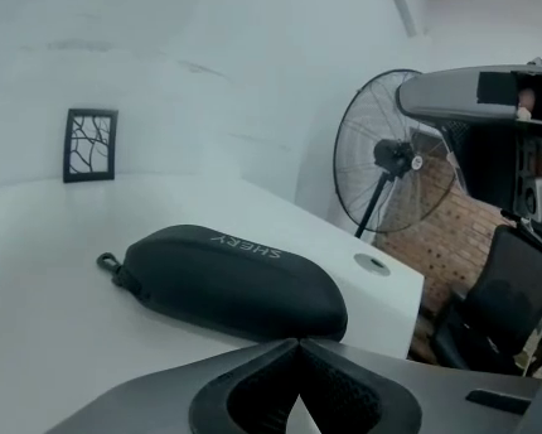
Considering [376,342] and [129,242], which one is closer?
[376,342]

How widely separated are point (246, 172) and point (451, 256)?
5.544ft

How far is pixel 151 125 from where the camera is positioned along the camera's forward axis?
418mm

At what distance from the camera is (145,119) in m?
0.403

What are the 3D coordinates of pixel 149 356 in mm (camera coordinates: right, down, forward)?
(-81, 85, 93)

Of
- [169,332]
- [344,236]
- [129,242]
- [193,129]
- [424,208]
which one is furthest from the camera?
[424,208]

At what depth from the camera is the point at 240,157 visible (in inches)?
24.55

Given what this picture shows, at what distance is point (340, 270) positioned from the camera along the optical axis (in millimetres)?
246

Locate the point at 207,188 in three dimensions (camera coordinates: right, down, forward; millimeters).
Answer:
(-151, -69, 451)

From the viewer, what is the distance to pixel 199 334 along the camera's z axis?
123mm

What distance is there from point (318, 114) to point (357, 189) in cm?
38.0

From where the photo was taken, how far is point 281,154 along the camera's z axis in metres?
0.738

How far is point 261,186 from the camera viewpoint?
73.2 cm

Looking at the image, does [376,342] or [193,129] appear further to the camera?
[193,129]

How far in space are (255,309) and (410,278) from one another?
29.5 centimetres

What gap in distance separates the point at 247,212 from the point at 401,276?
30.4cm

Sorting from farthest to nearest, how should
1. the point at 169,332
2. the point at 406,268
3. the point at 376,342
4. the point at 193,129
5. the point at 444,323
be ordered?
the point at 444,323
the point at 193,129
the point at 406,268
the point at 376,342
the point at 169,332

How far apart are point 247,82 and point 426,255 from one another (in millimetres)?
1747

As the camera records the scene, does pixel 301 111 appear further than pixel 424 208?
No

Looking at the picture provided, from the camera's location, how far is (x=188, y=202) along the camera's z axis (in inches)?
13.55

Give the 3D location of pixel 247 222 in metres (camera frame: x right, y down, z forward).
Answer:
(-0.040, 0.009, 0.325)

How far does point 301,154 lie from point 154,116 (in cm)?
57.5

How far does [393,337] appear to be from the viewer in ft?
0.472
